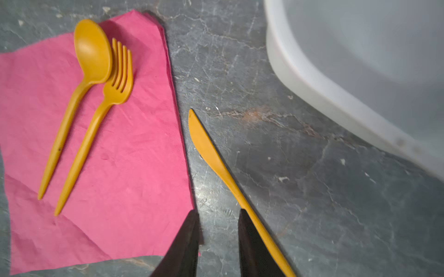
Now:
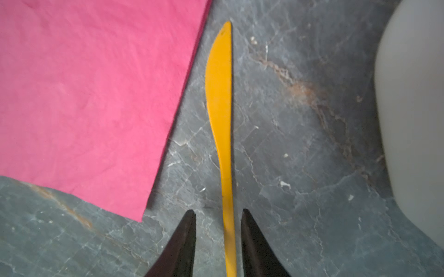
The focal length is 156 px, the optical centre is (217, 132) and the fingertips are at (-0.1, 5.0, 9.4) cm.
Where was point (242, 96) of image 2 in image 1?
[218, 139]
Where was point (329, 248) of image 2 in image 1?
[363, 213]
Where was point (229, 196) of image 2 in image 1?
[248, 207]
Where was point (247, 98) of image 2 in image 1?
[222, 139]
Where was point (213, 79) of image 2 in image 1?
[197, 140]
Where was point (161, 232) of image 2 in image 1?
[219, 260]
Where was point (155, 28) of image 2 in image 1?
[158, 135]
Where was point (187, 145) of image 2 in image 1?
[204, 186]
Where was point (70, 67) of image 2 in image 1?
[129, 177]
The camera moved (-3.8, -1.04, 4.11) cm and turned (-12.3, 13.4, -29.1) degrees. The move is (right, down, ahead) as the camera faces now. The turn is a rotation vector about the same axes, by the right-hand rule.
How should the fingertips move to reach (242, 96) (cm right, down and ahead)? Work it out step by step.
In image 1: (218, 139)
Lens distortion: small
With the camera's turn undone = (218, 139) rotated by (12.3, -13.4, 29.1) degrees = (187, 96)
Shift in x = 187 - 242 = -55 px
Pixels from centre = 187 - 217 = -30 px
Depth = (focal length × move right - pixels from centre × move ahead) / shift = (156 × (-3.8) - (-30) × 4.11) / (-55) = (-592.8 - (-123.3)) / (-55) = -469.5 / (-55) = 8.5 cm
Right of the camera = (x - centre x) × depth / focal length = (242 - 217) × 8.5 / 156 = 1.4 cm
Down from the camera = (y - centre y) × depth / focal length = (96 - 132) × 8.5 / 156 = -2.0 cm
Offset = (right, down, depth) - fingertips = (1.4, -2.0, 8.5) - (-0.1, 5.0, 9.4) = (1.5, -7.0, -0.9) cm
Between the fingers? no
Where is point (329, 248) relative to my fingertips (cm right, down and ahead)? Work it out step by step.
In image 1: (363, 213)
Lens distortion: small
With the camera's turn undone = (363, 213) rotated by (12.3, -13.4, 29.1) degrees = (262, 206)
Shift in x = 262 - 329 = -67 px
Pixels from centre = 262 - 217 = 45 px
Depth = (focal length × move right - pixels from centre × move ahead) / shift = (156 × (-3.8) - 45 × 4.11) / (-67) = (-592.8 - 184.95) / (-67) = -777.75 / (-67) = 11.6 cm
Right of the camera ≈ 8.4 cm
Down from the camera ≈ 8.2 cm
Offset = (right, down, depth) - fingertips = (8.4, 8.2, 11.6) - (-0.1, 5.0, 9.4) = (8.5, 3.2, 2.2) cm
Between the fingers? no
